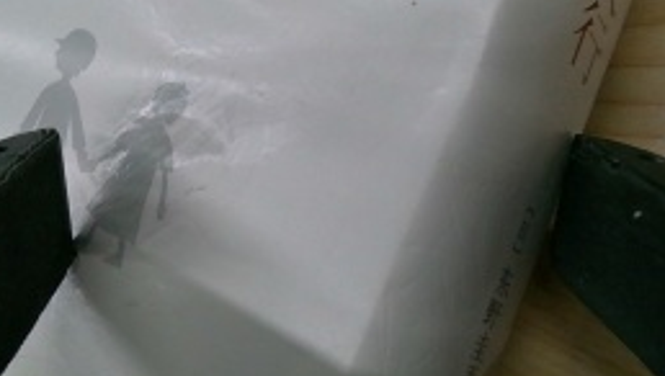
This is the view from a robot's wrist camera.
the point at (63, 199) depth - 3 inches
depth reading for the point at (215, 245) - 3 inches
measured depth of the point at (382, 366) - 3 inches
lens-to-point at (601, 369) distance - 4 inches
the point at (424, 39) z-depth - 3 inches
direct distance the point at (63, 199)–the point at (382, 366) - 2 inches
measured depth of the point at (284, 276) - 3 inches
